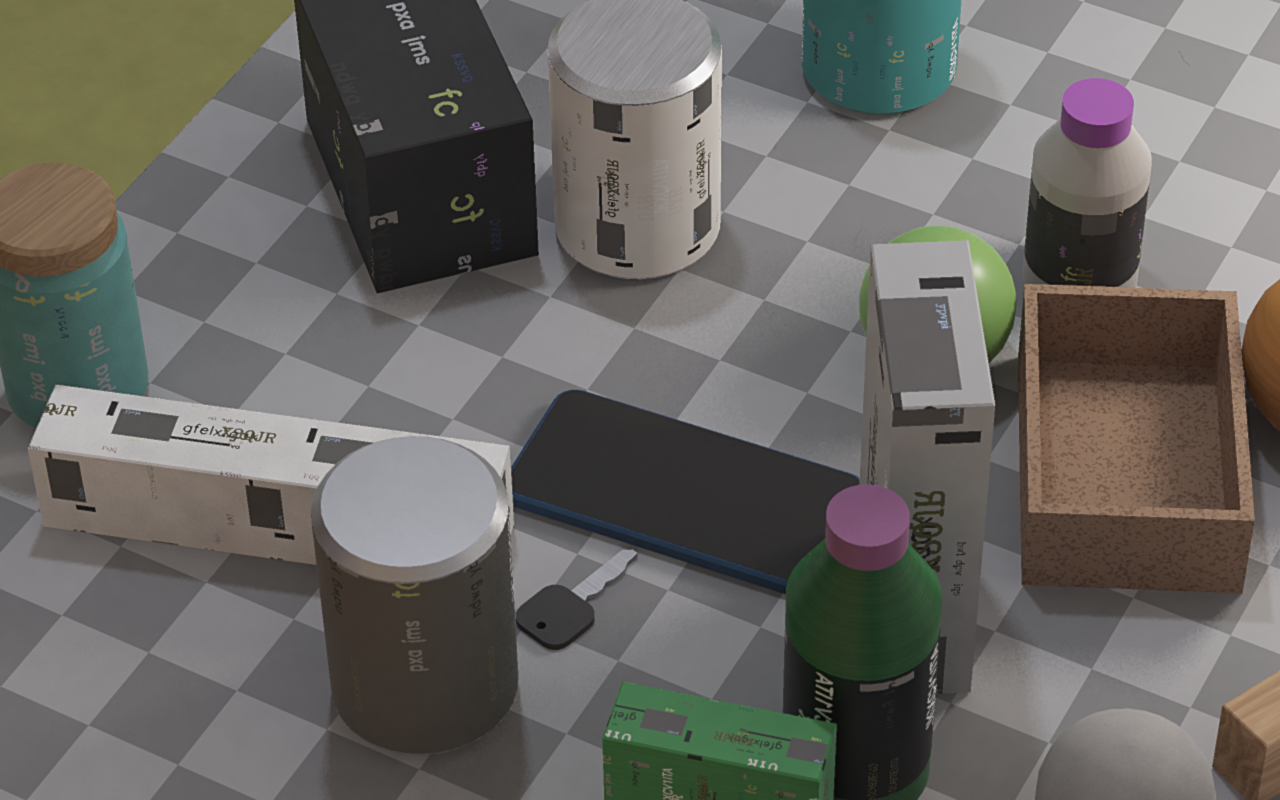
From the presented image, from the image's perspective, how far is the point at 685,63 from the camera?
1.502m

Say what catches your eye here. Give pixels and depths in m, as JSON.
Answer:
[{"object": "bottle", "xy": [866, 645], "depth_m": 1.286}, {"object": "key", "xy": [568, 606], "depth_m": 1.433}]

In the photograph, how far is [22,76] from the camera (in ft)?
9.291

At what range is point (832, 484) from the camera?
4.825ft

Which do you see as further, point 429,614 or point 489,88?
point 489,88

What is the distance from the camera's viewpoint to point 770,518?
1458 millimetres

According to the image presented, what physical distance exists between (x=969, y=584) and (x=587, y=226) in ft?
0.934

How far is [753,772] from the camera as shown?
1296mm

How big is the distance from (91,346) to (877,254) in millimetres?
342

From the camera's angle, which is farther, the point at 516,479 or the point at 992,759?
the point at 516,479

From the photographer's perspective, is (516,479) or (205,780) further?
(516,479)

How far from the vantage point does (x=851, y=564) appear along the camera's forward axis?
1274 mm

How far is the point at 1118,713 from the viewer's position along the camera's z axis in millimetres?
1317

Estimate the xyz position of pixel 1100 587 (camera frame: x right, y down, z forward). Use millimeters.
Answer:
(187, 76, 1440)

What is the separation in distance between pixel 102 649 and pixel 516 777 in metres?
0.180

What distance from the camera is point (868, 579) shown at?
127.8 centimetres

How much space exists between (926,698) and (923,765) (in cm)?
4.2

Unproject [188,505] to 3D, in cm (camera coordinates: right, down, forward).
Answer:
(-18.3, 4.3, 144.2)
